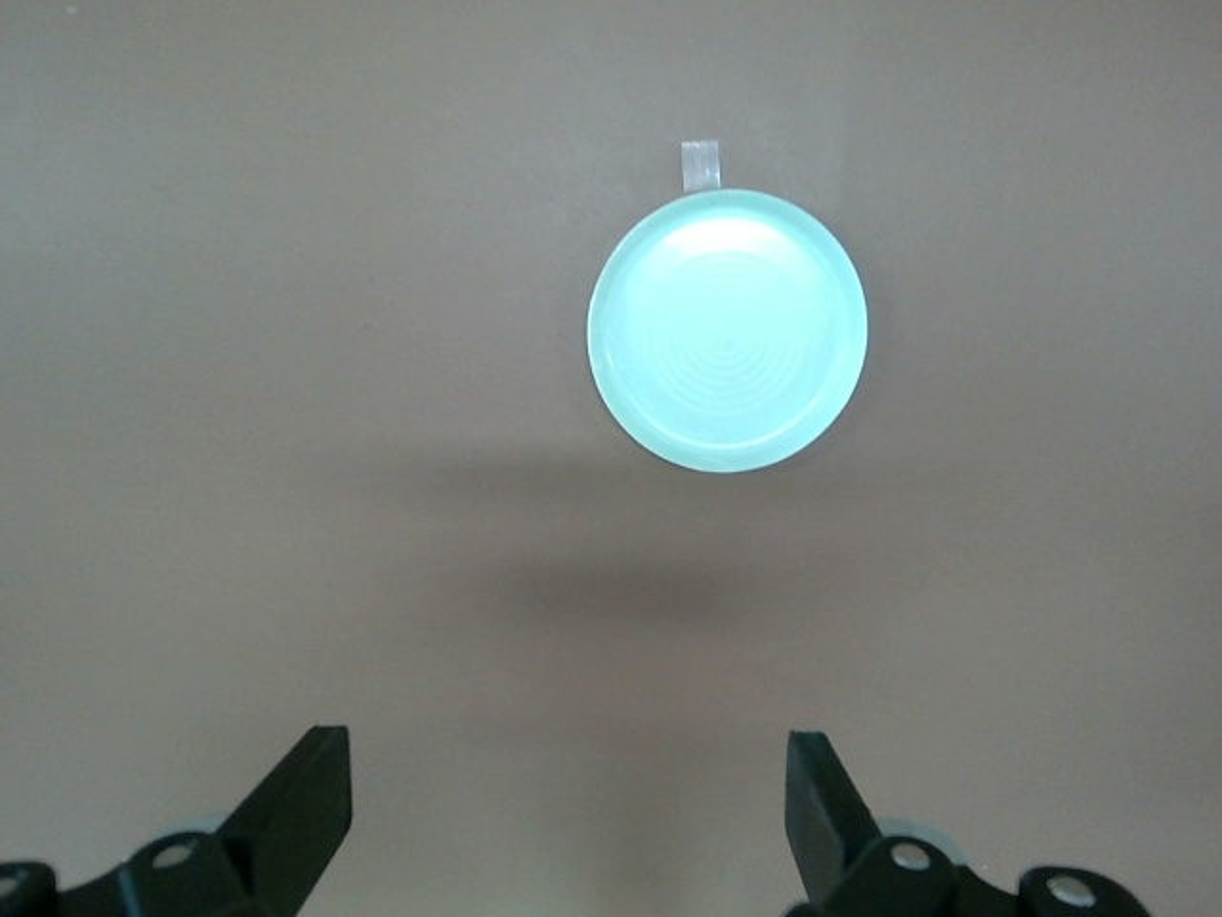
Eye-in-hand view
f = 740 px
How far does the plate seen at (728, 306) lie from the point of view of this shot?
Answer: About 19.4in from the camera.
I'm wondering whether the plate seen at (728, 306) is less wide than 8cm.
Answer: nope
